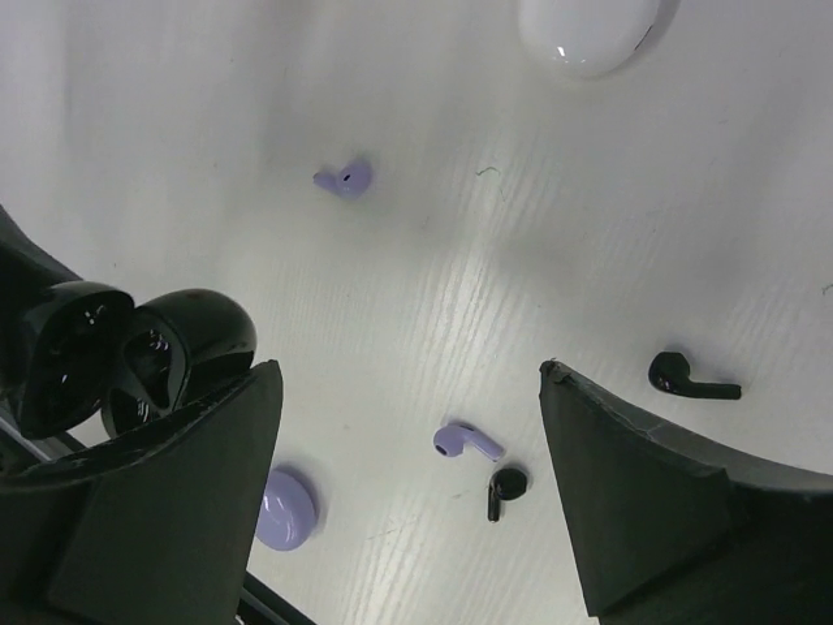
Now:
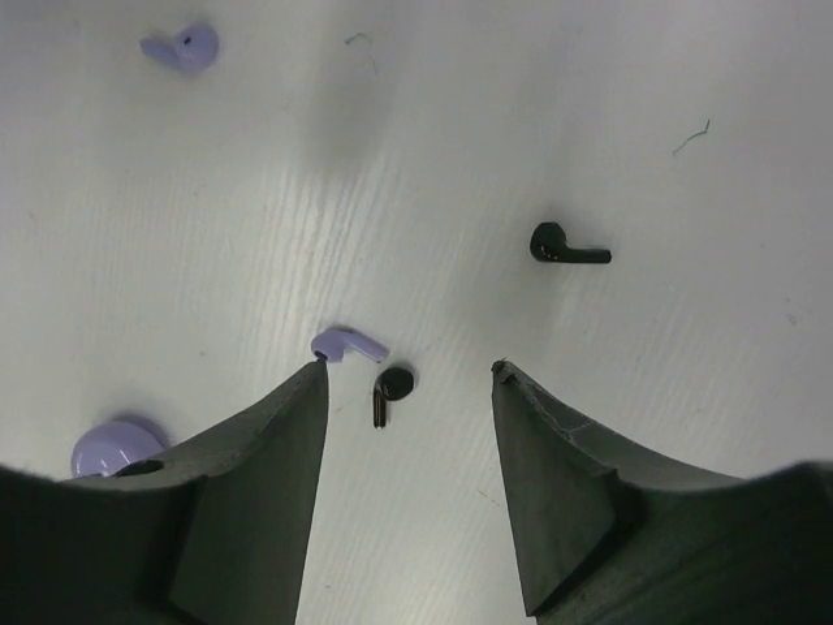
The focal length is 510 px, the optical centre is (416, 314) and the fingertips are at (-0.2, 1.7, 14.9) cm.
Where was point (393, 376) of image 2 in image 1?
[505, 477]
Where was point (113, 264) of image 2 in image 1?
[284, 346]
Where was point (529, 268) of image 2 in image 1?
[647, 394]
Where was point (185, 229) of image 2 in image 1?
[338, 323]
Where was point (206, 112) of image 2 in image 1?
[359, 230]
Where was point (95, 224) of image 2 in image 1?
[273, 313]
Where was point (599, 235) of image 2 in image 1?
[728, 369]
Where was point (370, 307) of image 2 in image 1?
[490, 409]
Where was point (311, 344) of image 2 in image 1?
[434, 436]
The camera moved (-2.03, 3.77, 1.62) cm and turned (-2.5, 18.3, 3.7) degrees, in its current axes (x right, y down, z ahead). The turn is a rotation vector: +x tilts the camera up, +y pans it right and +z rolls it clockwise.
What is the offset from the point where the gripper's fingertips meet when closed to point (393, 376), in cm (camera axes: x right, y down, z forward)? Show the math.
Same point in image 1: (505, 477)
Lens distortion: small
With the camera's turn undone = (505, 477) rotated by (2.5, -18.3, -3.7) degrees = (350, 451)
Parallax in y = 451 - 376 = 75 px
Pixels from centre = 451 - 314 = 137 px
Depth = (focal length * move down - pixels from centre * move ahead) / parallax = (510 * 3.77 - 137 * 1.62) / 75 = (1922.7 - 221.94) / 75 = 1700.76 / 75 = 22.7 cm
Right of the camera = (x - centre x) * depth / focal length = (393 - 416) * 22.7 / 510 = -1.0 cm
Down from the camera = (y - centre y) * depth / focal length = (376 - 314) * 22.7 / 510 = 2.8 cm
Offset = (right, down, depth) - fingertips = (-1.0, 2.8, 22.7) - (-0.2, 1.7, 14.9) = (-0.8, 1.1, 7.8) cm
Between the fingers? no
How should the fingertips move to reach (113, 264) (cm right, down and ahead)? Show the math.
Same point in image 1: (284, 346)
Lens distortion: small
With the camera's turn undone = (284, 346) rotated by (2.5, -18.3, -3.7) degrees = (90, 342)
Parallax in y = 342 - 264 = 78 px
Pixels from centre = 342 - 314 = 28 px
Depth = (focal length * move down - pixels from centre * move ahead) / parallax = (510 * 3.77 - 28 * 1.62) / 78 = (1922.7 - 45.36) / 78 = 1877.34 / 78 = 24.1 cm
Right of the camera ~ -14.5 cm
Down from the camera ~ -2.3 cm
Offset = (right, down, depth) - fingertips = (-14.5, -2.3, 24.1) - (-0.2, 1.7, 14.9) = (-14.3, -4.0, 9.2) cm
Between the fingers? no
